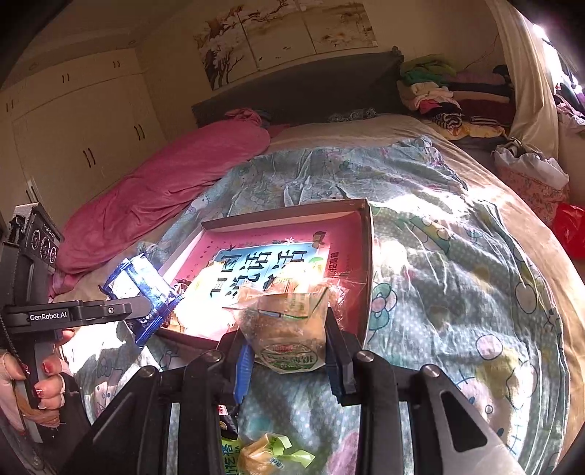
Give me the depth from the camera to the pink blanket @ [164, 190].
approximately 0.651 m
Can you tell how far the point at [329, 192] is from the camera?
approximately 0.429 m
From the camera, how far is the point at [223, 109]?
approximately 1.914 m
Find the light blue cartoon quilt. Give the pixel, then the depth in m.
[438, 263], 0.198 m
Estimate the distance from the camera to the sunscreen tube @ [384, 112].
I can't tell, because I don't see any sunscreen tube.
